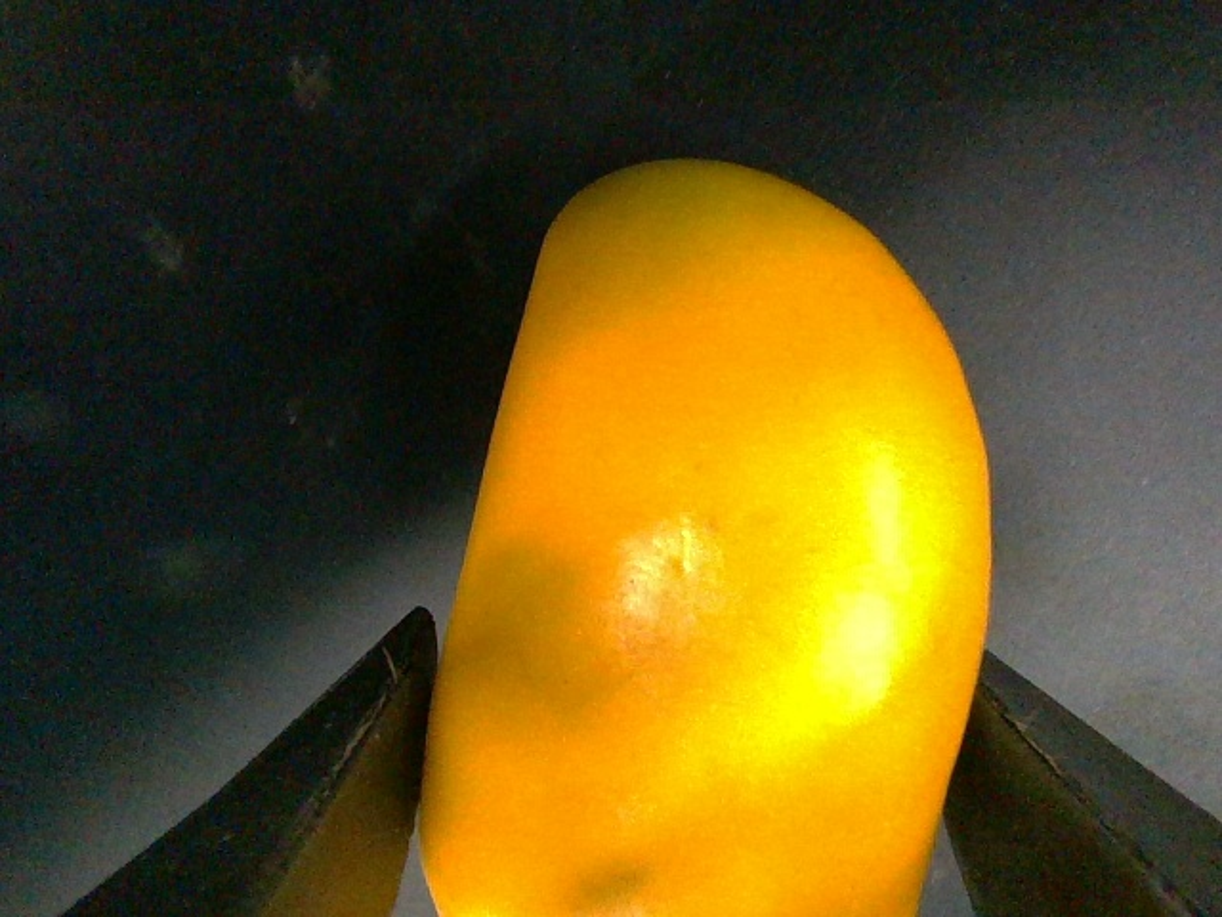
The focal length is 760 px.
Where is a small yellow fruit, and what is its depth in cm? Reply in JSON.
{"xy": [715, 640], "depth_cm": 6.9}
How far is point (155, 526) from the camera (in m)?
0.140
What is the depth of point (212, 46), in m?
0.124
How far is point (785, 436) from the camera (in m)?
0.069
